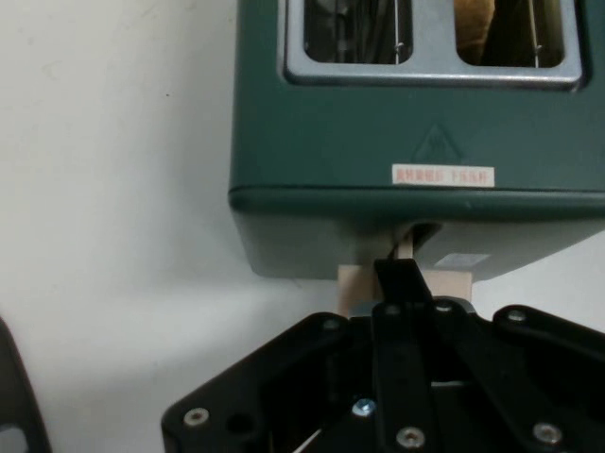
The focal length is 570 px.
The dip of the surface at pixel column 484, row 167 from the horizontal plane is 3°.
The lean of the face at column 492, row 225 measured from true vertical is 3°.
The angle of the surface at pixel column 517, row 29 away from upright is 6°.
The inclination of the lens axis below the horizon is 76°.
